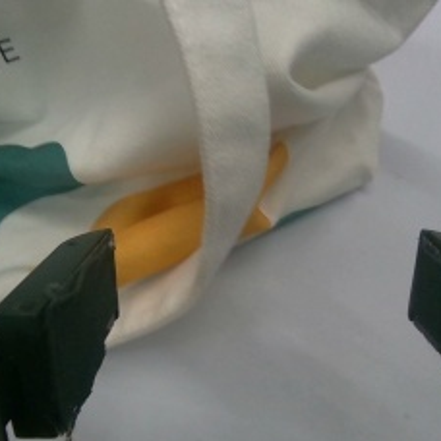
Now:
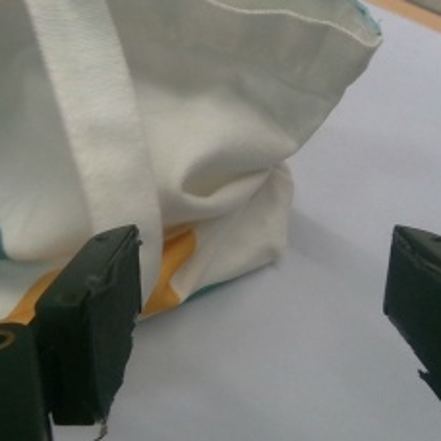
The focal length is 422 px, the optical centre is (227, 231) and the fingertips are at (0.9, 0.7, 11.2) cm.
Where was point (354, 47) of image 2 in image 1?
out of view
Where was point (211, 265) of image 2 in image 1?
[300, 188]
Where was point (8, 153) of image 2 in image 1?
[62, 72]
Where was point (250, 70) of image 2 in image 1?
out of view
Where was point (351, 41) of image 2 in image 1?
out of view
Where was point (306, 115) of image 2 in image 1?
[409, 4]
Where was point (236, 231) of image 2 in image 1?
[325, 147]
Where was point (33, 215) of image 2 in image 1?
[101, 131]
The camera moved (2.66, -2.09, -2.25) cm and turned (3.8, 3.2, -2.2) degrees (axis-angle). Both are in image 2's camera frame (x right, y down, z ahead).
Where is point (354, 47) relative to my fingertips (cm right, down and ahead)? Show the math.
Match in image 1: out of view, so can't triangulate
Depth by eye: about 14.7 cm
Right of the camera = (x - centre x) * depth / focal length = (354 - 227) * 14.7 / 422 = 4.4 cm
Down from the camera = (y - centre y) * depth / focal length = (47 - 231) * 14.7 / 422 = -6.4 cm
Offset = (right, down, depth) - fingertips = (4.4, -6.4, 14.7) - (0.9, 0.7, 11.2) = (3.5, -7.1, 3.5) cm
Between the fingers? no
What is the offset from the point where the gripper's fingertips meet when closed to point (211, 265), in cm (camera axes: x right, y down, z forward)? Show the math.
Match in image 1: (300, 188)
Lens distortion: small
Corrected for the turn = (300, 188) rotated by (-3.8, -3.2, 2.2) degrees = (277, 219)
Parallax in x = 277 - 211 = 66 px
Pixels from centre = 277 - 227 = 50 px
Depth = (focal length * move right - pixels from centre * move ahead) / parallax = (422 * 2.66 - 50 * (-2.25)) / 66 = (1122.52 - (-112.5)) / 66 = 1235.02 / 66 = 18.7 cm
Right of the camera = (x - centre x) * depth / focal length = (211 - 227) * 18.7 / 422 = -0.7 cm
Down from the camera = (y - centre y) * depth / focal length = (265 - 231) * 18.7 / 422 = 1.5 cm
Offset = (right, down, depth) - fingertips = (-0.7, 1.5, 18.7) - (0.9, 0.7, 11.2) = (-1.6, 0.8, 7.5) cm
Between the fingers? no
